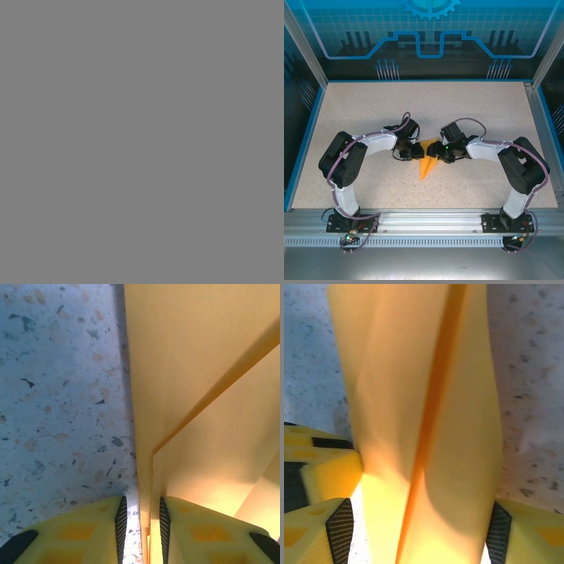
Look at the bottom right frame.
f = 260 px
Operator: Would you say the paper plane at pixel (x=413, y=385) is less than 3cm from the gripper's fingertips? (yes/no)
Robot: No.
